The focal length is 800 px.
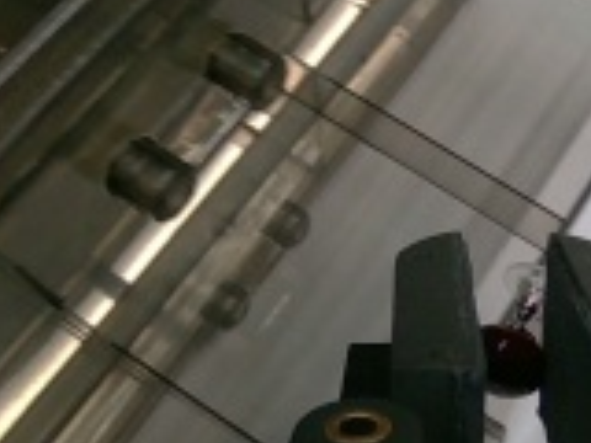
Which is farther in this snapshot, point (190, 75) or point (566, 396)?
point (190, 75)

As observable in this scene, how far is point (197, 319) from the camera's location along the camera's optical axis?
19.8 centimetres

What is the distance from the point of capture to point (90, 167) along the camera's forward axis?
13.3 cm

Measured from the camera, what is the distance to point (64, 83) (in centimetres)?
12.4

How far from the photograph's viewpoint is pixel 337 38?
0.18 m

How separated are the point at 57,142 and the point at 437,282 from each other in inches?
2.47

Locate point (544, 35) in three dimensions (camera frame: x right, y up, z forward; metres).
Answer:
(0.078, 0.059, 0.244)

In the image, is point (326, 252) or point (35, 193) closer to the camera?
point (35, 193)

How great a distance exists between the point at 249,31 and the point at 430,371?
90mm

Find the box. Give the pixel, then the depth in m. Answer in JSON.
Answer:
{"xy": [20, 86], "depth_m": 0.124}

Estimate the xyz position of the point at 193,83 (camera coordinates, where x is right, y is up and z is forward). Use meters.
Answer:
(-0.016, 0.023, 0.142)

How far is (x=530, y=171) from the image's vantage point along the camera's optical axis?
0.23 meters

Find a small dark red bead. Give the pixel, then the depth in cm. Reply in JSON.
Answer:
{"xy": [507, 356], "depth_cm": 9.4}

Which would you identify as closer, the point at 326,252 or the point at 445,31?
the point at 326,252

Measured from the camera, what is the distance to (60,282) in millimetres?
144

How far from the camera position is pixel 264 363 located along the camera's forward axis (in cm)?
21.1

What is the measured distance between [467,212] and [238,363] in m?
0.07

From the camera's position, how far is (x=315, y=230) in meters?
0.23

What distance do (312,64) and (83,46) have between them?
6.4 cm
